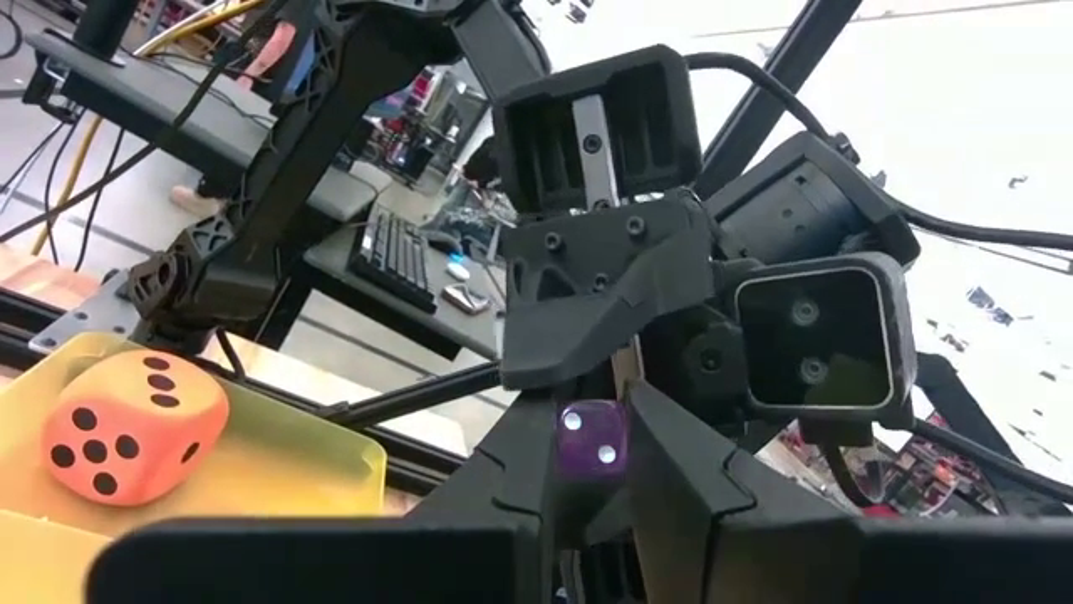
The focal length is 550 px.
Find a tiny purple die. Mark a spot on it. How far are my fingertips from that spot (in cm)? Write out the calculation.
Where the fingertips would meet: at (591, 402), depth ≈ 11.0 cm
Tiny purple die: at (590, 433), depth ≈ 10.2 cm
Ahead = object depth - fingertip depth = 10.2 - 11.0 = -0.8 cm
Right of the fingertips ≈ -0.1 cm
Down from the fingertips ≈ 0.5 cm
Straight-line distance = √(ahead² + right² + down²) = √((-0.8)² + (-0.1)² + 0.5²) = 0.9 cm
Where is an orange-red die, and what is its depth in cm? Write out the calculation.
Location: (136, 421)
Edge pixels: (81, 375), (183, 477)
Size in the image = √((183 - 81)² + (477 - 375)²) = 144 px
Actual size ≈ 10.0 cm
Depth = focal length · actual size / size in the image = 550 · 10.0 / 144 = 38.2 cm
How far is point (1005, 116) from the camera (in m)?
3.352
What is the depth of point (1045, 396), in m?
3.925
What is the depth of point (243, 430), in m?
0.482
